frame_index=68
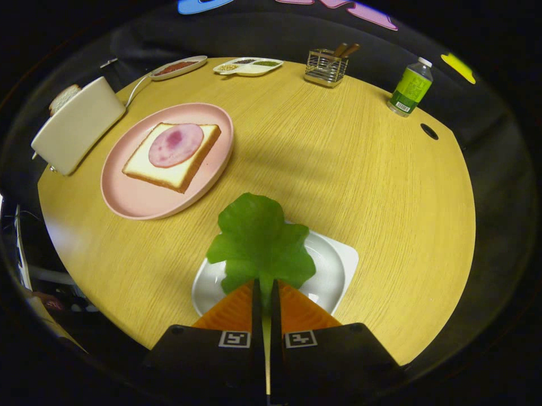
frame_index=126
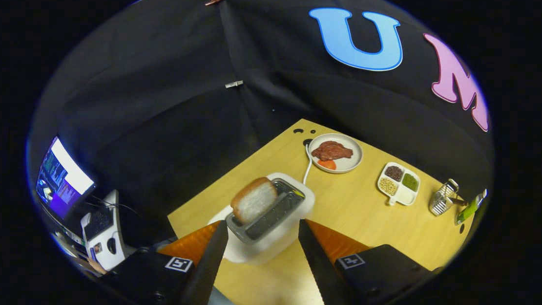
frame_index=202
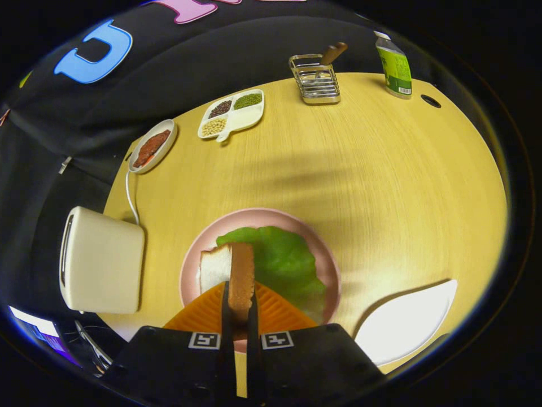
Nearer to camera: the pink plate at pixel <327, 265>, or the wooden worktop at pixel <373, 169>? pink plate
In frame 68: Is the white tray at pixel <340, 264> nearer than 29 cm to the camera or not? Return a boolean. true
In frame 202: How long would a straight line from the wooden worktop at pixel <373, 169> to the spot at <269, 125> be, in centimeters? 20.6
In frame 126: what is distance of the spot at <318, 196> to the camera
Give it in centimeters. 44.6
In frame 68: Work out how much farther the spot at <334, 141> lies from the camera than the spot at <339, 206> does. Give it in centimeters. 4.2
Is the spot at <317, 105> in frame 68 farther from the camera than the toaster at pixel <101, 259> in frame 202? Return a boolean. true
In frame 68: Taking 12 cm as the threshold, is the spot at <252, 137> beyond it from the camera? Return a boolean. true
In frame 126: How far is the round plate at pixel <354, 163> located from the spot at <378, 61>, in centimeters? 43.3
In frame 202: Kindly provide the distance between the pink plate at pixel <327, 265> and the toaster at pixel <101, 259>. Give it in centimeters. 33.0
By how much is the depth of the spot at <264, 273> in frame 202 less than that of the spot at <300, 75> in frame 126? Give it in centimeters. 46.9
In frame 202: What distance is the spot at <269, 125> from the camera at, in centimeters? 32.1
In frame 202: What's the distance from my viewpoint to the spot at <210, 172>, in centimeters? 32.2
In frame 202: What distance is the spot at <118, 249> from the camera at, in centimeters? 22.9
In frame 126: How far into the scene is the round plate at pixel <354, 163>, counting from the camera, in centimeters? 51.2
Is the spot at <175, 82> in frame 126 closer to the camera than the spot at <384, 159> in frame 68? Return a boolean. false
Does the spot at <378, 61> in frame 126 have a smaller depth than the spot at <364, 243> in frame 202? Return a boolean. false
